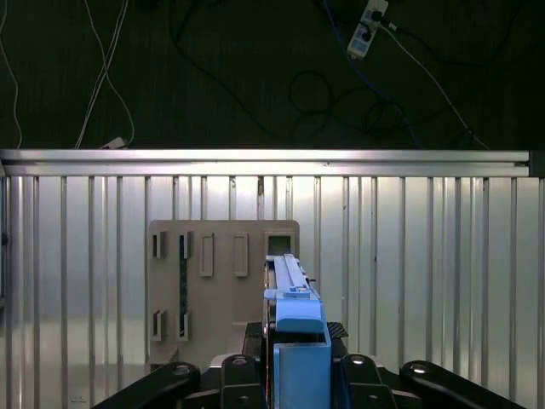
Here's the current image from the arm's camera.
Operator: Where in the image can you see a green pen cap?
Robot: I'd need a view that shows the green pen cap, and this one doesn't.
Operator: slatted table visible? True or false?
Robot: True.
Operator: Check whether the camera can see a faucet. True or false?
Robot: False.
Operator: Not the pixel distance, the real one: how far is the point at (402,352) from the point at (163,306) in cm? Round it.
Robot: About 34 cm apart.
